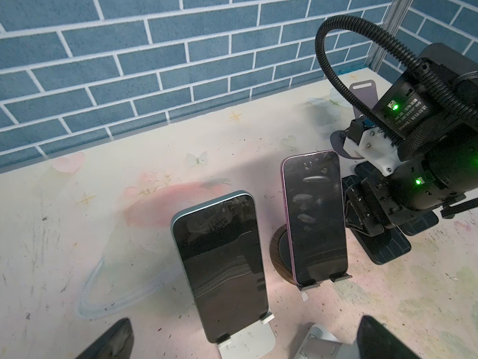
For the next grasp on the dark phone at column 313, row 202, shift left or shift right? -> right
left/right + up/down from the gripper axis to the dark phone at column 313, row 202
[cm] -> right by 8.0 cm, down by 4.2 cm
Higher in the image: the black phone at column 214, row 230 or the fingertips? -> the black phone at column 214, row 230
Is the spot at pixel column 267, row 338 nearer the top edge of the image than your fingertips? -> no
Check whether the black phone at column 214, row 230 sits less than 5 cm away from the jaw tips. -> no
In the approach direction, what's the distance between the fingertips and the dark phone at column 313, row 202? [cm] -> 16.5 cm
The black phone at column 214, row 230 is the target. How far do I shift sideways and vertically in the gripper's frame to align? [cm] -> left by 2.4 cm, down by 2.2 cm
